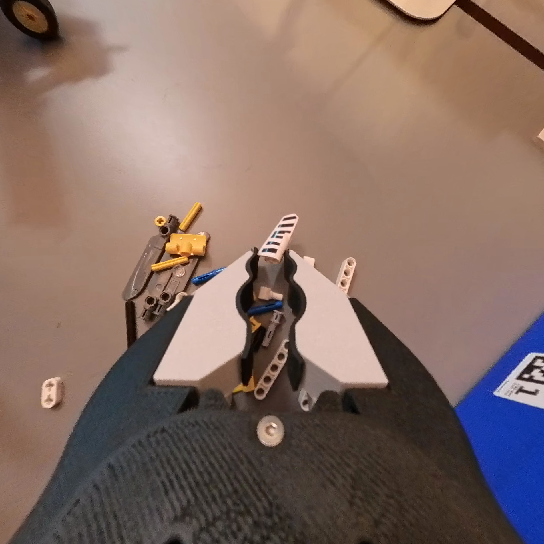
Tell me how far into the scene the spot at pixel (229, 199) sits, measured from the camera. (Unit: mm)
The camera is 171 millimetres from the spot at pixel (229, 199).
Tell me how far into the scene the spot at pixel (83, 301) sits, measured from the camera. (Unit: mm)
The camera is 147 millimetres from the spot at pixel (83, 301).
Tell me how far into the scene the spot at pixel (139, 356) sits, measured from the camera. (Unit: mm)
The camera is 70 millimetres from the spot at pixel (139, 356).
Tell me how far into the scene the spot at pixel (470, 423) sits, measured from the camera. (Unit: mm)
The camera is 136 millimetres from the spot at pixel (470, 423).
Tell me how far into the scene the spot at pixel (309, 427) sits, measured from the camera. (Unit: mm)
The camera is 50 millimetres from the spot at pixel (309, 427).
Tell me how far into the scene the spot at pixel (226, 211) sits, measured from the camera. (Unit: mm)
The camera is 168 millimetres from the spot at pixel (226, 211).
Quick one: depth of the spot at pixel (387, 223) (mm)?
Roughly 178 millimetres.
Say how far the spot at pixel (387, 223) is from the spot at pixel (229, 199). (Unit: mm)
My estimate is 123 millimetres.
